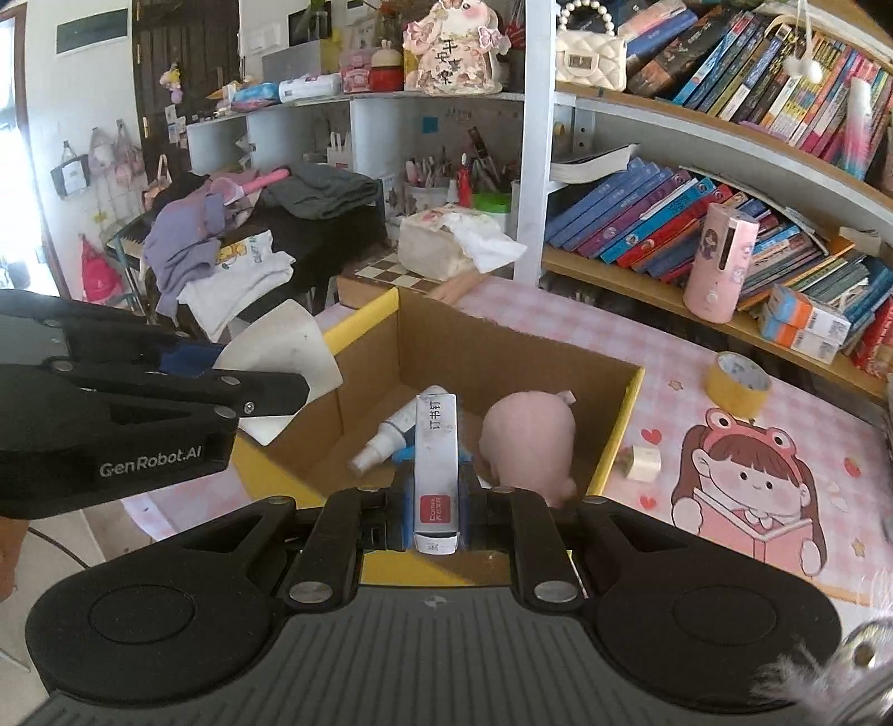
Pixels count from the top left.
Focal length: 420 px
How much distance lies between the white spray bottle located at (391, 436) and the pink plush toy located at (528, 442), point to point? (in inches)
About 4.8 inches, straight-line.

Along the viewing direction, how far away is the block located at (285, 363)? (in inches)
Estimated at 6.5 inches.

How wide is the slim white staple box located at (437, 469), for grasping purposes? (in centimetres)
Close to 1.4 centimetres.

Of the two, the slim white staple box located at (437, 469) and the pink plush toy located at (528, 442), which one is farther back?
Farther: the pink plush toy

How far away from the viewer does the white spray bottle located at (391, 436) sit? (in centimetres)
Looks like 35.7 centimetres.

